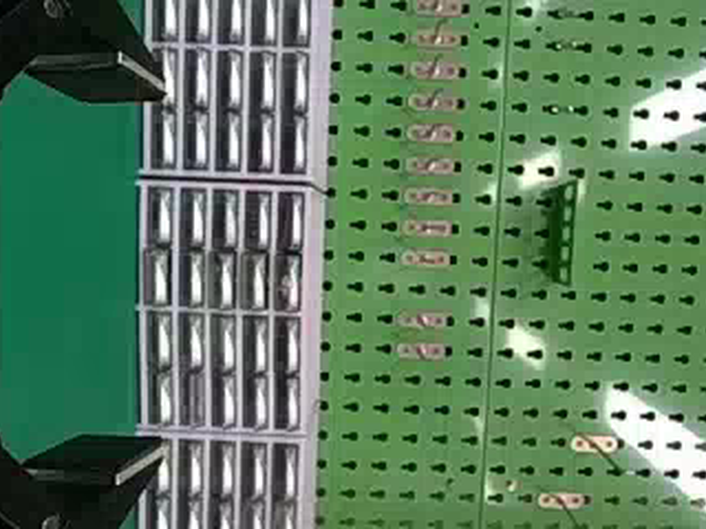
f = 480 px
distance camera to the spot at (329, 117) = 30.1 inches.
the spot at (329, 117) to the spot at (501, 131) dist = 10.8 inches.
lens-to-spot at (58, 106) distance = 20.0 inches.
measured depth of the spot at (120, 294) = 24.1 inches.
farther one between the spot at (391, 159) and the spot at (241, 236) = The spot at (391, 159).
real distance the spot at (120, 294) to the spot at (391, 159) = 17.0 inches.
